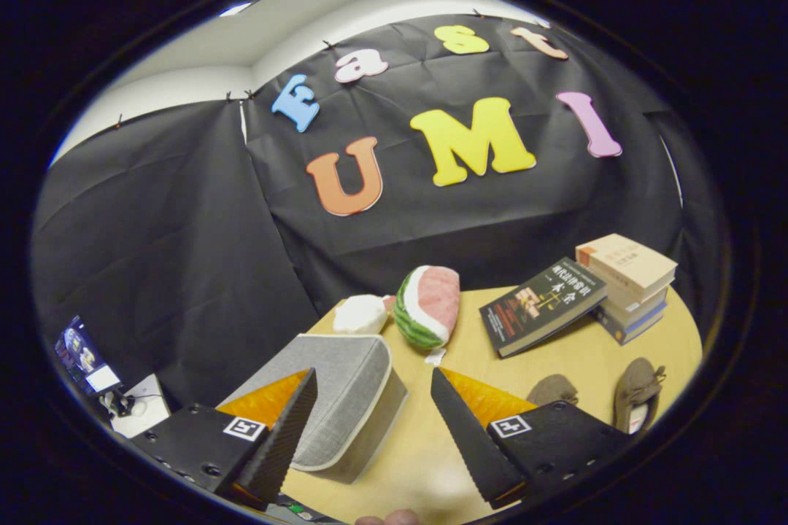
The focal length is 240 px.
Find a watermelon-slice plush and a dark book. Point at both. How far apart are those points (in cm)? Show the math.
Watermelon-slice plush: at (427, 296), depth: about 52.2 cm
Dark book: at (524, 316), depth: about 41.6 cm
Offset across the image: about 20.0 cm
Depth offset = 52.2 - 41.6 = 10.6 cm
Distance = sqrt(offset across the image^2 + depth offset^2) = sqrt(20.0^2 + 10.6^2) = 22.6 cm
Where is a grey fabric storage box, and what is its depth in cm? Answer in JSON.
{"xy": [362, 391], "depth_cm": 28.4}
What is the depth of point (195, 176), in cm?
75.7
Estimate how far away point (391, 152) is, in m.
0.740
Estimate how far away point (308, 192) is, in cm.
93.4
